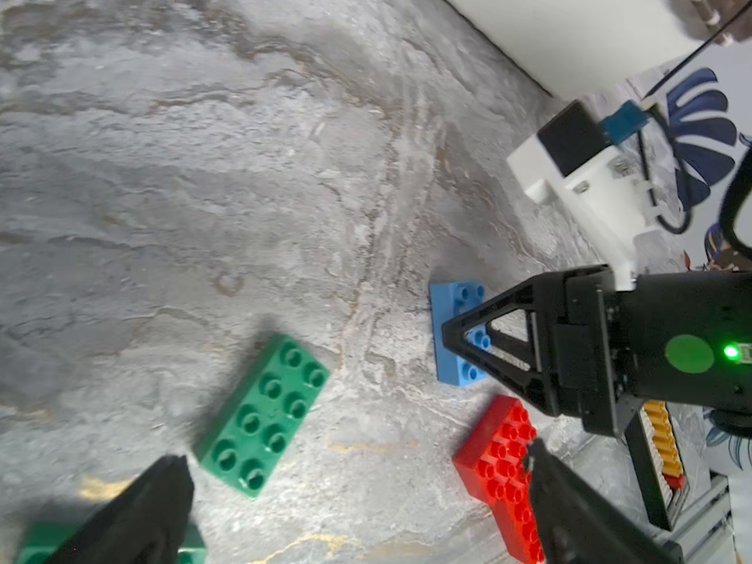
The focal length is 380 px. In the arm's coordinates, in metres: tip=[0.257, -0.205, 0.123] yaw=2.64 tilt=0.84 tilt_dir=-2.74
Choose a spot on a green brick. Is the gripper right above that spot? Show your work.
Green brick: at (264, 414)
Going straight down, the gripper lands at: (239, 410)
Offset right in the image ≈ 0.012 m
Offset up in the image ≈ -0.004 m
Image right, in the arm's axes = (cos(yaw), sin(yaw)) = (cos(2.64), sin(2.64)) = (-0.877, 0.481)
Image up, in the arm's axes = (-sin(yaw), cos(yaw)) = (-0.481, -0.877)
Move = offset right · image right + offset up · image up = 0.012 · (-0.877, 0.481) + (-0.004) · (-0.481, -0.877) = (-0.009, 0.009) m
Target = tip + move = (0.257, -0.205) + (-0.009, 0.009) = (0.248, -0.196) m
Length of the move = √((-0.009)² + 0.009²) = 0.013 m
Lined up (within 0.02 m)? 0.013 < 0.02, so yes
